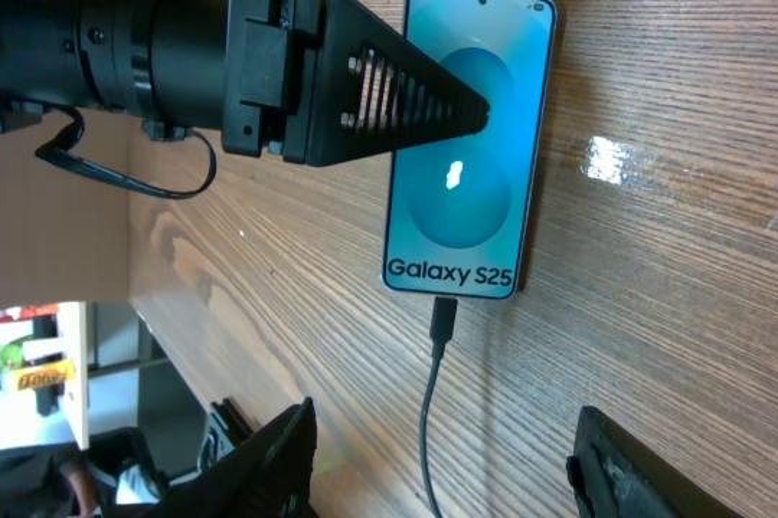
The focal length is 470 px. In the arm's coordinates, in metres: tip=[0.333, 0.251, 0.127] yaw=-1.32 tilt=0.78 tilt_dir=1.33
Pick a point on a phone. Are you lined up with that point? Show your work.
Phone: at (460, 192)
Spot straight below the gripper: (658, 319)
Offset right in the image ≈ -0.083 m
Offset up in the image ≈ 0.054 m
Image right, in the arm's axes = (cos(yaw), sin(yaw)) = (cos(-1.32), sin(-1.32)) = (0.248, -0.969)
Image up, in the arm's axes = (-sin(yaw), cos(yaw)) = (0.969, 0.248)
Move = offset right × image right + offset up × image up = -0.083 × (0.248, -0.969) + 0.054 × (0.969, 0.248) = (0.032, 0.094) m
Target = tip + move = (0.333, 0.251) + (0.032, 0.094) = (0.365, 0.345) m
Distance to move = √(0.032² + 0.094²) = 0.099 m
Lined up (within 0.02 m)? 0.099 ≥ 0.02, so no
